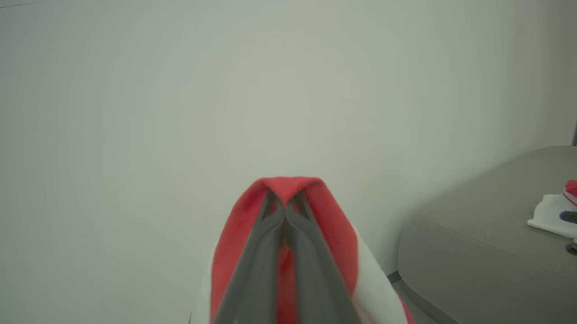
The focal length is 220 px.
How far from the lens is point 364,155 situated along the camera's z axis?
0.587 meters

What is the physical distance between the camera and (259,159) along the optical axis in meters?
0.471

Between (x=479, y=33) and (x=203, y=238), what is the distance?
99.4 centimetres

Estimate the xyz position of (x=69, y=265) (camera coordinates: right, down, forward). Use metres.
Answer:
(-0.387, 0.193, 0.367)

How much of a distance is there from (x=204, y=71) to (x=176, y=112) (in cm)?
8.6

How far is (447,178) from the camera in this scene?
0.764m

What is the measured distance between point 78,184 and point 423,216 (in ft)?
2.479

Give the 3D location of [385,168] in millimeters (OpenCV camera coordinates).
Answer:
(275, 36, 630)

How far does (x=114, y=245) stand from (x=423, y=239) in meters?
0.691

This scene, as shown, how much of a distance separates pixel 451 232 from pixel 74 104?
30.61 inches

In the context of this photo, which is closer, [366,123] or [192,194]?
[192,194]

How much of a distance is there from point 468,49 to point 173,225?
3.114 ft

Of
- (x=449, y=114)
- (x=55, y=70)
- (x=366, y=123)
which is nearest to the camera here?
(x=55, y=70)

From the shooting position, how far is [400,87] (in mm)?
590

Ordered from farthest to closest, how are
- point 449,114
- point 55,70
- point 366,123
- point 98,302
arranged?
1. point 449,114
2. point 366,123
3. point 98,302
4. point 55,70

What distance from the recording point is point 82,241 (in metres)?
0.369

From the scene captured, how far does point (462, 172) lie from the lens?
0.794m

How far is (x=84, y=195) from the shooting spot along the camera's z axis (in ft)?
1.174

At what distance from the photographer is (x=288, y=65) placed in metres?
0.441

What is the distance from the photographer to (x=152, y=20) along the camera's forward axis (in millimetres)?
336

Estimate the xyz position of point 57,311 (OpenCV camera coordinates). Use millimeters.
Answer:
(-425, 285, 370)

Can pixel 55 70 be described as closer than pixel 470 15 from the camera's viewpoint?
Yes
